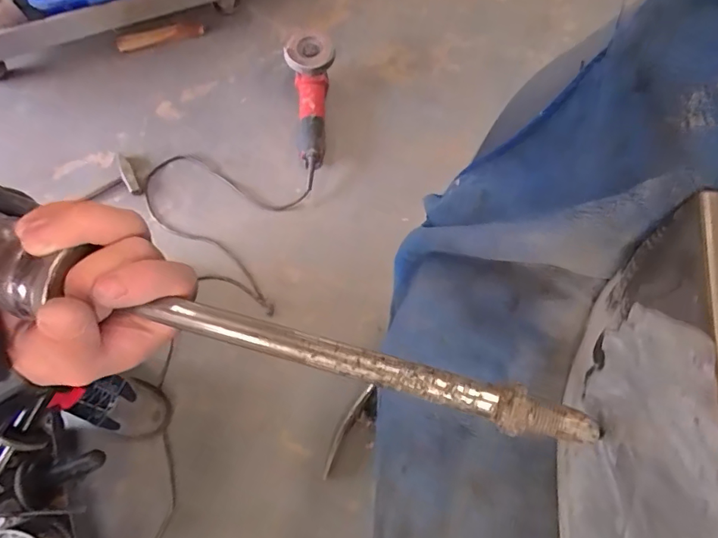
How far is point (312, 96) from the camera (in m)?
1.000
